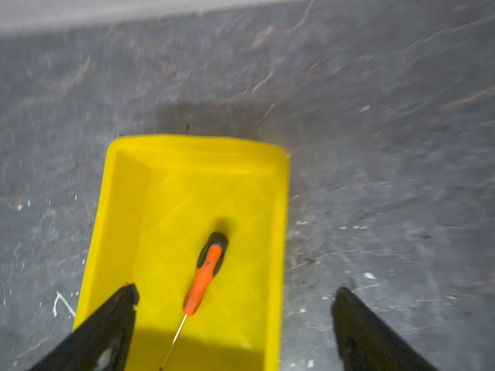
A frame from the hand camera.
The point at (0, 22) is 0.0 cm above the countertop.
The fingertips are 16.8 cm off the countertop.
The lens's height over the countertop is 27.0 cm.
